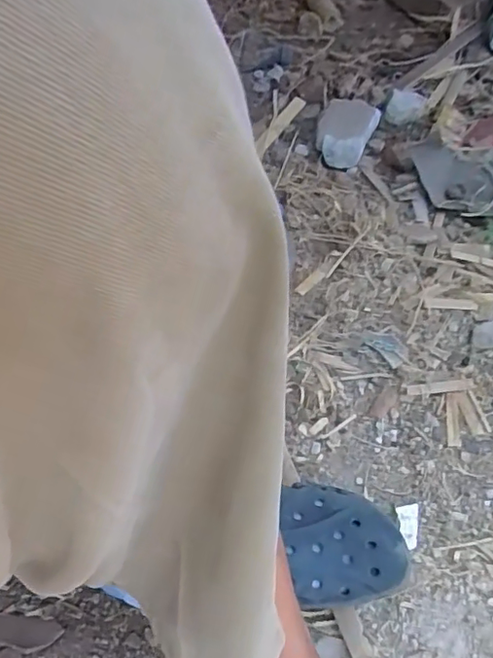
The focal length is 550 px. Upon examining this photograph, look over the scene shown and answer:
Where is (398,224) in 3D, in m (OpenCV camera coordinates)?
(0.213, -0.142, 0.811)

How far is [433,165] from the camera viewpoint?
2.838ft

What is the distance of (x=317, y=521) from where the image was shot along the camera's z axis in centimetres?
47.5

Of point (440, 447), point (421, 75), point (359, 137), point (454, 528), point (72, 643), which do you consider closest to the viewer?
point (72, 643)

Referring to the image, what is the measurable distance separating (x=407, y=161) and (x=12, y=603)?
801 mm

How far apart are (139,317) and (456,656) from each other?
1.723 ft

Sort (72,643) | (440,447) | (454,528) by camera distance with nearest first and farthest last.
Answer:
(72,643), (454,528), (440,447)

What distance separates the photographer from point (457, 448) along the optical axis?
60.4cm

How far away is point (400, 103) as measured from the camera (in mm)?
981

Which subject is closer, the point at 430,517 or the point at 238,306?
the point at 238,306

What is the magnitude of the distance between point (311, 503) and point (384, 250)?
0.398 meters

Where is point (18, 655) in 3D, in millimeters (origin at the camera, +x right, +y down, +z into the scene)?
(-206, 295, 451)

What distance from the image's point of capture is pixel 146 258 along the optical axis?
0.083 m

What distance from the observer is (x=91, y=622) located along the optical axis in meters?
0.488

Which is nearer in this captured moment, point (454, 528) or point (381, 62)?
point (454, 528)

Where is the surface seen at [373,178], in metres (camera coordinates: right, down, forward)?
(0.193, -0.224, 0.886)

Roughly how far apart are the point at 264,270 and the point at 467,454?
1.824 ft

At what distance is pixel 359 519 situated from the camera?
18.73 inches

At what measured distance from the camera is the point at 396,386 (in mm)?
654

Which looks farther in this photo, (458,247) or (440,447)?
(458,247)

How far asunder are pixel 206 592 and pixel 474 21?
3.769 ft

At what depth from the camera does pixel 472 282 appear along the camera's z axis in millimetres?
736

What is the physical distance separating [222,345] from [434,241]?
0.697 m
